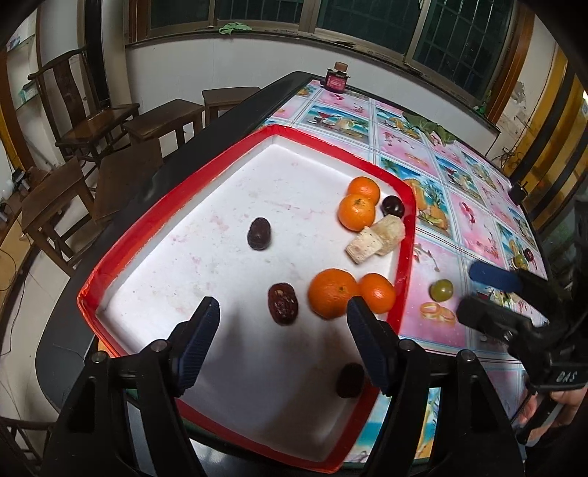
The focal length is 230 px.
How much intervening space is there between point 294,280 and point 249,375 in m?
0.081

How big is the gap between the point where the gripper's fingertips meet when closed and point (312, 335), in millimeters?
46

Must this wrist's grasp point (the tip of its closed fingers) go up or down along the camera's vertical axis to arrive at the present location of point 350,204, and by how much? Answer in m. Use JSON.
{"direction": "up", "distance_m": 0.068}

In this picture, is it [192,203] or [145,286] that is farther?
[192,203]

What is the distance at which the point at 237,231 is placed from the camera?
196 mm

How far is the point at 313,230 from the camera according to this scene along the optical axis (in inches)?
8.25

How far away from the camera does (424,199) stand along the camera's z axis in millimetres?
288

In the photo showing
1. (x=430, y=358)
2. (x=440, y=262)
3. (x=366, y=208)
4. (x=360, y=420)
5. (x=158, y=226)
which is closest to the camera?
(x=430, y=358)

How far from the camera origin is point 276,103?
0.393 meters

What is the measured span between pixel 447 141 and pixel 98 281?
2.531 feet

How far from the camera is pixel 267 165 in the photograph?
260 mm

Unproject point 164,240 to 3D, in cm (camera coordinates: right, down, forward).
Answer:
(-10.3, 0.0, 17.8)

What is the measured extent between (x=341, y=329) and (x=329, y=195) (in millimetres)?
145

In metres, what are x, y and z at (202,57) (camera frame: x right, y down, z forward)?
(-0.527, -1.209, 1.058)

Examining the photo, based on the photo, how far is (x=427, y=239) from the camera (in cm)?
24.0

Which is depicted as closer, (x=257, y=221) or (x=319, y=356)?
(x=319, y=356)

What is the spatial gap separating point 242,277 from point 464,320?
23.9 centimetres

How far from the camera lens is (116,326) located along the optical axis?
0.417 ft

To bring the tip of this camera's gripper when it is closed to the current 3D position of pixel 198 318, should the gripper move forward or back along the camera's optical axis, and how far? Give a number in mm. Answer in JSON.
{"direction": "back", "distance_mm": 39}

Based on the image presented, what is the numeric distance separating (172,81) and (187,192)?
5.527 feet

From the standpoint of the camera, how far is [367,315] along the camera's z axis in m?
0.096

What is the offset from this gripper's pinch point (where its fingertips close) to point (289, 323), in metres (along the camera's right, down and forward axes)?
(0.005, 0.022, 0.018)

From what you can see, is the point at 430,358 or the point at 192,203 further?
the point at 192,203

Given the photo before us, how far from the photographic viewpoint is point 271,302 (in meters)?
0.149

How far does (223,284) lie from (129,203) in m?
0.146

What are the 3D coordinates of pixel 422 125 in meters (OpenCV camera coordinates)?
(0.391, -0.322, 0.486)

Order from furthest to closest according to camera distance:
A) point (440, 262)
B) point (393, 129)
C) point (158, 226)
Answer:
point (393, 129), point (440, 262), point (158, 226)
